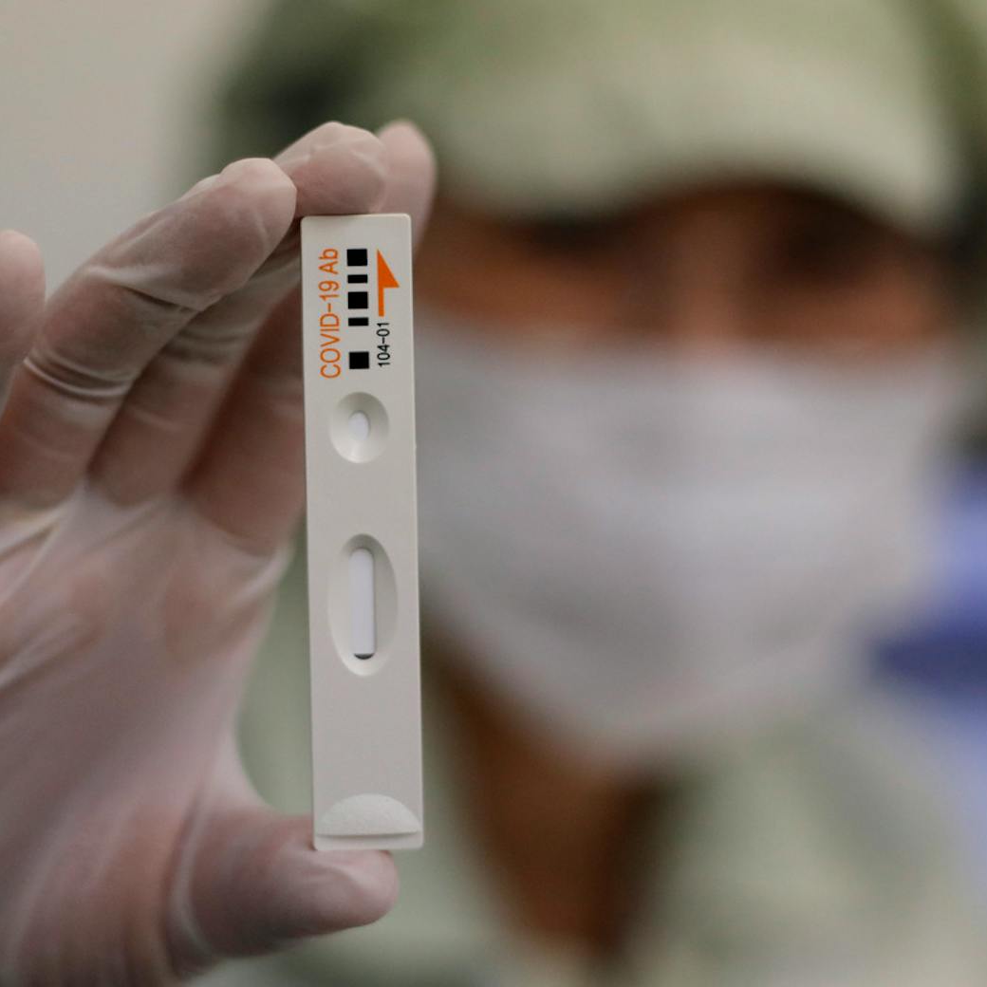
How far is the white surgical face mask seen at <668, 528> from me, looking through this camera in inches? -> 18.3 in
